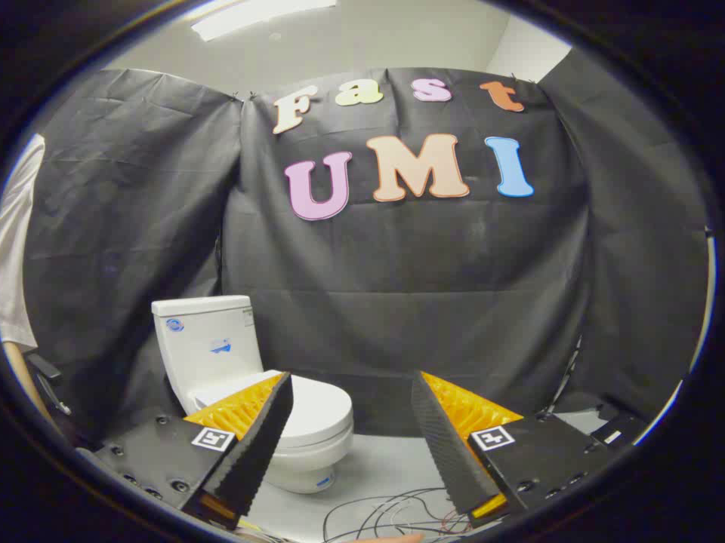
[request] How far from the camera would you say the spot at pixel <198, 427> is?
Options: 6.0 cm | 28.6 cm | 13.1 cm
[reply] 6.0 cm
[request] Give me the depth of the cistern near <208, 343>.
Options: 374.7 cm | 201.0 cm | 57.9 cm | 107.8 cm
[reply] 57.9 cm
[request] Say the depth of the white toilet near <293, 445>.
Options: 34.6 cm | 23.5 cm
[reply] 34.6 cm
[request] How far away does the spot at pixel <427, 145> sit from the point where this was shot?
Options: 108.9 cm | 220.1 cm | 76.6 cm | 154.8 cm
[reply] 76.6 cm
